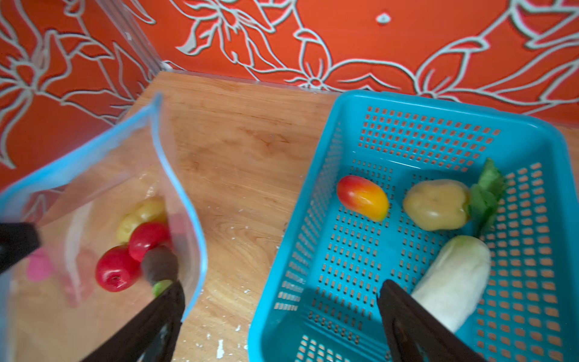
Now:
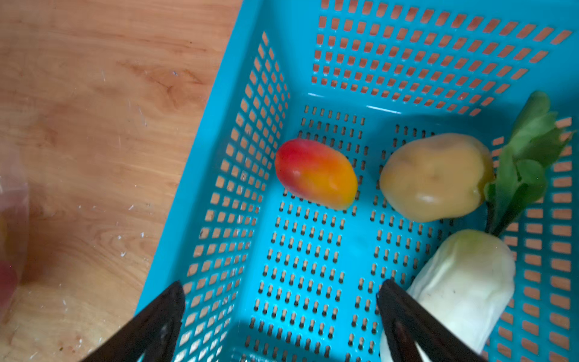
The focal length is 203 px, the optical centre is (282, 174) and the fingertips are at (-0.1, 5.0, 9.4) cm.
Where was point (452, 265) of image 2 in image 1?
[450, 252]
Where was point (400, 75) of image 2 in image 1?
[413, 145]
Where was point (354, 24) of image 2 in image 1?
[385, 119]
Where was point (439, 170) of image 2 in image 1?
[438, 196]
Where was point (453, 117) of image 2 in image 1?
[451, 172]
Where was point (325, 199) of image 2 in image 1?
[367, 215]
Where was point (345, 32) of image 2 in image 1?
[379, 122]
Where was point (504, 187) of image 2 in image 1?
[477, 207]
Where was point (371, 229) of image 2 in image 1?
[398, 237]
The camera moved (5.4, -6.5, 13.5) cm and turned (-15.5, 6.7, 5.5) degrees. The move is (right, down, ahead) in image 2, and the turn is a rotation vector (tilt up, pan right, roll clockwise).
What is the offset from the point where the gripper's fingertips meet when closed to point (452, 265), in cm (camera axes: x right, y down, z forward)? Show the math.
In image 1: (450, 252)
Lens distortion: small
Corrected for the turn = (450, 252) rotated by (15.5, -6.7, -5.5) degrees = (410, 177)
Shift in y = 177 - 265 = -88 px
Pixels from centre = 177 - 174 = 3 px
Depth = (focal length × move down - pixels from centre × move ahead) / shift = (203 × (-6.5) - 3 × 13.5) / (-88) = (-1319.5 - 40.5) / (-88) = -1360 / (-88) = 15.5 cm
Right of the camera ≈ 13.1 cm
Down from the camera ≈ 6.5 cm
From the fingertips = (right, down, depth) - fingertips = (13.1, 6.5, 15.5) - (-0.1, 5.0, 9.4) = (13.2, 1.5, 6.1) cm
Between the fingers? no
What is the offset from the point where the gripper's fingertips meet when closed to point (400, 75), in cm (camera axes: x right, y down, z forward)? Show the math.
In image 1: (413, 145)
Lens distortion: small
Corrected for the turn = (413, 145) rotated by (15.5, -6.7, -5.5) degrees = (385, 77)
Shift in x = 385 - 400 = -15 px
Pixels from centre = 385 - 282 = 103 px
Depth = (focal length × move right - pixels from centre × move ahead) / shift = (203 × 5.4 - 103 × 13.5) / (-15) = (1096.2 - 1390.5) / (-15) = -294.3 / (-15) = 19.6 cm
Right of the camera ≈ 11.4 cm
Down from the camera ≈ -8.9 cm
From the fingertips = (right, down, depth) - fingertips = (11.4, -8.9, 19.6) - (-0.1, 5.0, 9.4) = (11.5, -13.9, 10.2) cm
Between the fingers? no
